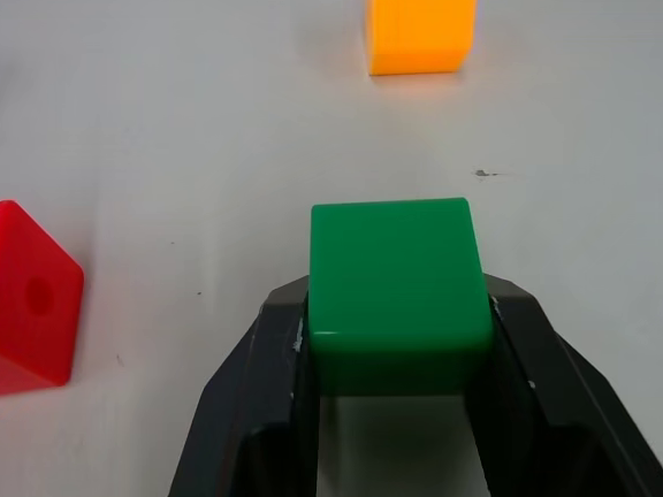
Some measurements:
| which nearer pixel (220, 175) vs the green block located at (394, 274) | the green block located at (394, 274) |
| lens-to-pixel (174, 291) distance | 11.0 cm |
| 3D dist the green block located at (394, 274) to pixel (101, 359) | 7.2 cm |
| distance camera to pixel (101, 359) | 10.2 cm |
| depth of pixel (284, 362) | 6.3 cm |
